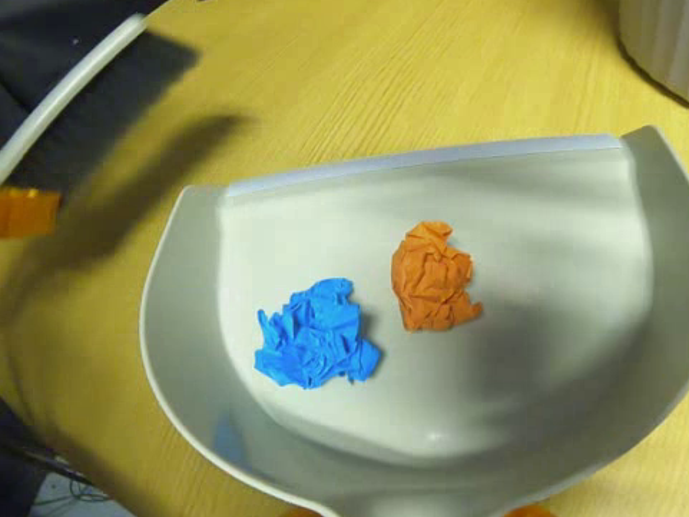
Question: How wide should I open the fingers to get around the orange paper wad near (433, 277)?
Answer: 3.0 cm

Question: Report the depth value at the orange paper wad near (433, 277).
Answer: 16.3 cm

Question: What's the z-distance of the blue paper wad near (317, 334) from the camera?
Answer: 16.3 cm

